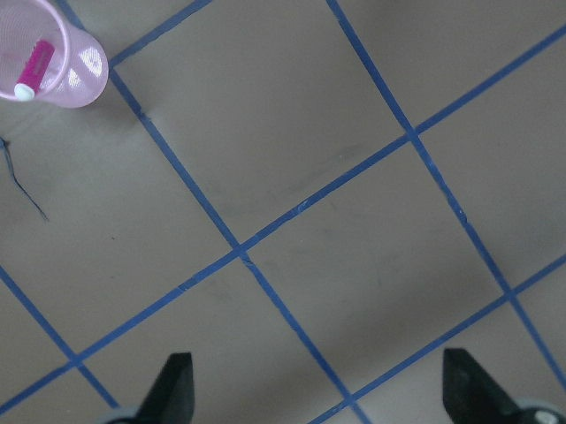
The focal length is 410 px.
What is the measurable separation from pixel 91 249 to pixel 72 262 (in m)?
0.028

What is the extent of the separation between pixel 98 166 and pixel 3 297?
19.3 cm

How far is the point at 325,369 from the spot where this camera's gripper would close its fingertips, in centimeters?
37.9

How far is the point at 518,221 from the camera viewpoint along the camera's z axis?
0.495 meters

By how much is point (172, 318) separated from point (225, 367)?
8.8 cm

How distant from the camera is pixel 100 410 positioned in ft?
1.653

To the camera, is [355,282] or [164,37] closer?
[164,37]

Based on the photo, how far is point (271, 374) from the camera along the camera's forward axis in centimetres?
50.8

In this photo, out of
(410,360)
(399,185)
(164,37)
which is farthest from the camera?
(410,360)

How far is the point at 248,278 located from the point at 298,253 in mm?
67

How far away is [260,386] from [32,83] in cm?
40.7

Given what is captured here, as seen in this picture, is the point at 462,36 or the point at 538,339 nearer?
the point at 462,36

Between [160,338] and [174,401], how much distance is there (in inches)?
15.78

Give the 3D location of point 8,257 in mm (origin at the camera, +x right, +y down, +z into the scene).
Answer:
(-316, 52, 468)

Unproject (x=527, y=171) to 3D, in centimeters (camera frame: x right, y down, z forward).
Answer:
(28.7, -4.8, 48.6)

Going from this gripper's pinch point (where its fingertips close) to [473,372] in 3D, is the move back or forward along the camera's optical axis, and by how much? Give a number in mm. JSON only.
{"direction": "back", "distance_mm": 36}

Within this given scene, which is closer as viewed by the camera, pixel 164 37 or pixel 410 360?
pixel 164 37

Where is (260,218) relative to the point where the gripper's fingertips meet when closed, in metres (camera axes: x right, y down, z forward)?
(-0.040, -0.050, 0.317)

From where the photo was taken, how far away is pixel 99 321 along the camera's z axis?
486mm

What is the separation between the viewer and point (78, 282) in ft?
1.565

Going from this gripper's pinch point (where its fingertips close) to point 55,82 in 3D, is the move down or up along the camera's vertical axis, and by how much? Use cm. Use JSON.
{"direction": "up", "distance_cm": 16.8}

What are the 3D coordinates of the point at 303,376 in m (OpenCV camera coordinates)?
(0.023, 0.205, 0.511)

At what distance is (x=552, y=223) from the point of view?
1.633 feet

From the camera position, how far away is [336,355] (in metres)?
0.509

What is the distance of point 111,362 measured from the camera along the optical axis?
0.495m

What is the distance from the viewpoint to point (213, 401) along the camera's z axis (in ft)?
1.672

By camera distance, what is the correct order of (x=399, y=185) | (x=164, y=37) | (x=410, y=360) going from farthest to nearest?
(x=410, y=360) → (x=399, y=185) → (x=164, y=37)
